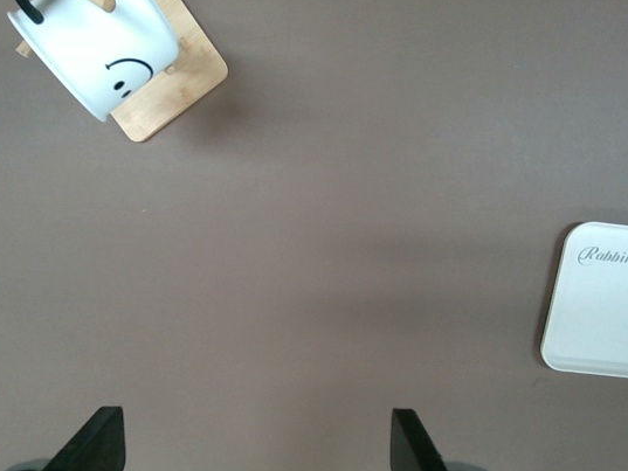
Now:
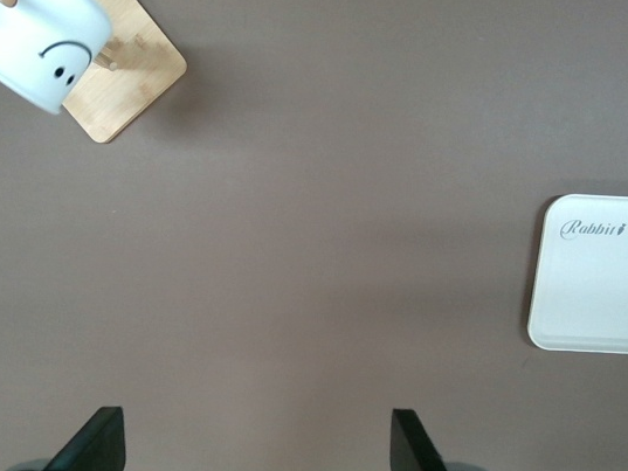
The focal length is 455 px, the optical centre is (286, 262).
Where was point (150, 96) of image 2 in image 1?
[189, 99]
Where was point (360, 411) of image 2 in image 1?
[373, 422]
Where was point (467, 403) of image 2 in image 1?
[477, 419]
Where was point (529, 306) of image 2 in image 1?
[543, 327]
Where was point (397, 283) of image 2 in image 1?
[418, 297]
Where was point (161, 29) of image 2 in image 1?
[206, 35]
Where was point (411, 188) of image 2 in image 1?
[438, 206]
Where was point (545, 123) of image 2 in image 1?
[571, 151]
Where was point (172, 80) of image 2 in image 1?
[213, 84]
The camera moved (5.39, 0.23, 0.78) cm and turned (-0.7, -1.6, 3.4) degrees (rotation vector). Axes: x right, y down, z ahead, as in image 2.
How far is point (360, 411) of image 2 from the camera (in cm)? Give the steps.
In image 1: (373, 422)
Lens distortion: small
Corrected for the turn = (373, 422) rotated by (0.7, 1.6, -3.4) degrees = (395, 411)
Parallax in x = 395 − 360 = 35 px
Pixels from centre = 395 − 286 = 109 px
Depth = (focal length × move right − pixels from centre × move ahead) / parallax = (455 × 5.39 − 109 × 0.78) / 35 = (2452.45 − 85.02) / 35 = 2367.43 / 35 = 67.6 cm
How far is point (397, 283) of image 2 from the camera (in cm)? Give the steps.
In image 1: (418, 297)
Lens distortion: small
Corrected for the turn = (418, 297) rotated by (0.7, 1.6, -3.4) degrees = (433, 283)
Parallax in x = 433 − 397 = 36 px
Pixels from centre = 433 − 286 = 147 px
Depth = (focal length × move right − pixels from centre × move ahead) / parallax = (455 × 5.39 − 147 × 0.78) / 36 = (2452.45 − 114.66) / 36 = 2337.79 / 36 = 64.9 cm
